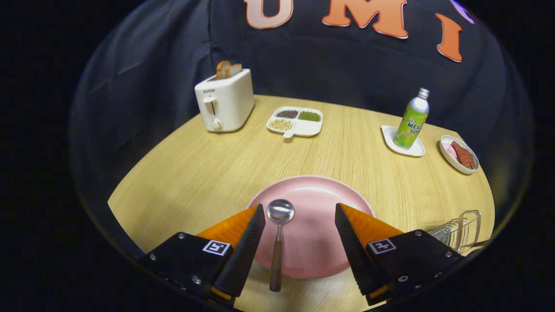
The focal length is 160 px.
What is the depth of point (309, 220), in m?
0.227
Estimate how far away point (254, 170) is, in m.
0.325
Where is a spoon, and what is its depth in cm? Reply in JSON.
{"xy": [279, 207], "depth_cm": 23.6}
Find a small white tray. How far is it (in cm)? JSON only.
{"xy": [306, 128], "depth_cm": 44.9}
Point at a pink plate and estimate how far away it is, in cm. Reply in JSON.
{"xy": [314, 255], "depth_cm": 17.5}
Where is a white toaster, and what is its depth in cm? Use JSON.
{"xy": [225, 98], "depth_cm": 36.4}
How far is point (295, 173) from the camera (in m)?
0.324
